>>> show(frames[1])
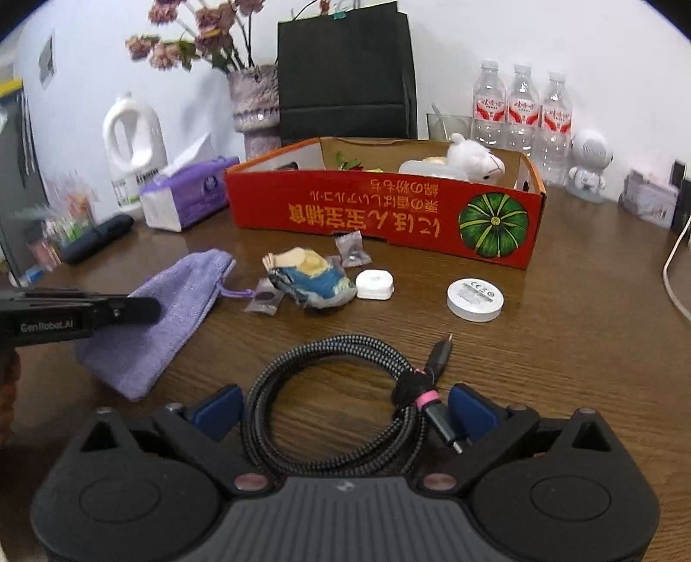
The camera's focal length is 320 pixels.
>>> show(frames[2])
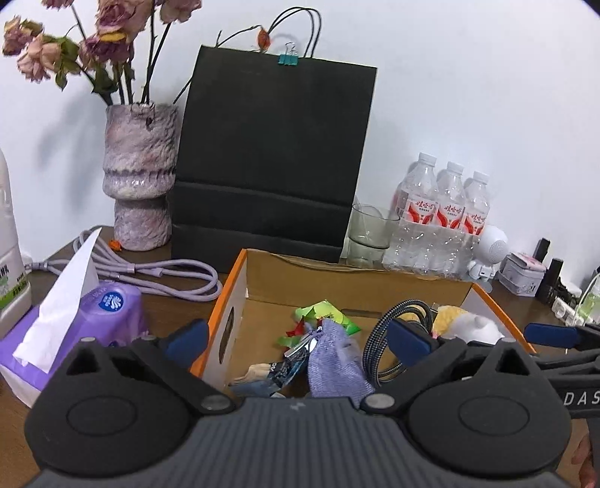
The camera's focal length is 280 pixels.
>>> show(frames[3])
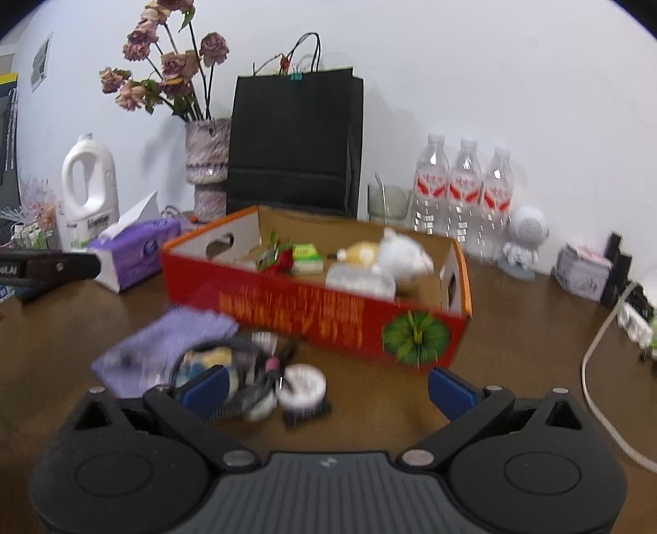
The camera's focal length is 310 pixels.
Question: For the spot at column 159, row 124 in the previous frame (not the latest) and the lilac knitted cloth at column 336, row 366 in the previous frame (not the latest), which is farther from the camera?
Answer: It would be the spot at column 159, row 124 in the previous frame (not the latest).

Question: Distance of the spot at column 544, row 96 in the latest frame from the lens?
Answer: Depth: 38.1 cm.

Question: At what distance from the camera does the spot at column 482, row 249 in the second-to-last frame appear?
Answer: It's roughly 48.0 cm from the lens.

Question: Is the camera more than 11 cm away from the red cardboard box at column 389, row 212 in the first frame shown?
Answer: Yes

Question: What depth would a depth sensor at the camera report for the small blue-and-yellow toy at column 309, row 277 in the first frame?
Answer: Roughly 22.5 cm.

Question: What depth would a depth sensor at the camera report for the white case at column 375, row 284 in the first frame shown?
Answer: The depth is 23.0 cm.

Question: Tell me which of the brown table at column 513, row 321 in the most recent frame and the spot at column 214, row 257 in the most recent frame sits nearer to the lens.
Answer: It looks like the brown table at column 513, row 321 in the most recent frame is nearer.

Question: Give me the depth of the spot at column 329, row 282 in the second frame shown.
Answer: 34.3 cm from the camera.

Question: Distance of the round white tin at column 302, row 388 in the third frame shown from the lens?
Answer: Its depth is about 23.5 cm.

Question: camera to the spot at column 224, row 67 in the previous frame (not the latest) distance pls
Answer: Somewhere near 31.0 cm.

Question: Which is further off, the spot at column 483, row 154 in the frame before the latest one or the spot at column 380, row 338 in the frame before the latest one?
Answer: The more distant is the spot at column 483, row 154 in the frame before the latest one.

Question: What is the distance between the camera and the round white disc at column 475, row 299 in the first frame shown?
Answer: Estimated at 20.7 cm.

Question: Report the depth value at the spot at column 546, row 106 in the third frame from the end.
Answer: 39.5 cm from the camera.

